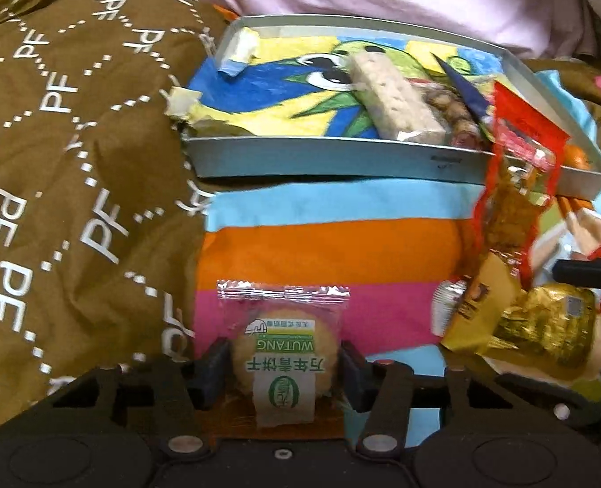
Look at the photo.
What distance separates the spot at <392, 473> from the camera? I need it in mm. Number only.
50

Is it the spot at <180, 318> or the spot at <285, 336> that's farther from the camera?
spot at <180, 318>

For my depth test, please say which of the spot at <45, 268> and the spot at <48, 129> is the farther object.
spot at <48, 129>

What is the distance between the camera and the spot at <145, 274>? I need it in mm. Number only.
150

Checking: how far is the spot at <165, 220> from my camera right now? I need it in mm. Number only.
185

